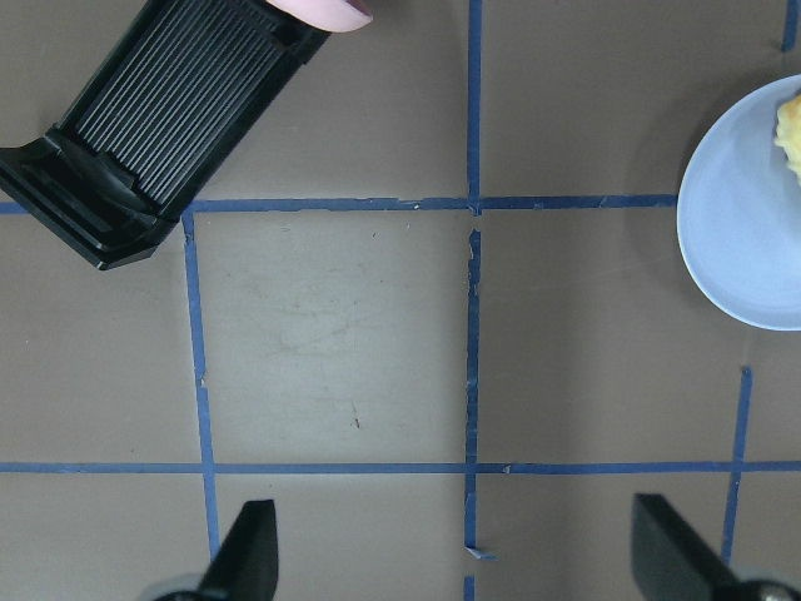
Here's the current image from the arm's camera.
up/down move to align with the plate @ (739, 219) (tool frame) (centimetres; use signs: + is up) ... 8.9
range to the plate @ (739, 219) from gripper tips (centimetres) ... 43.1
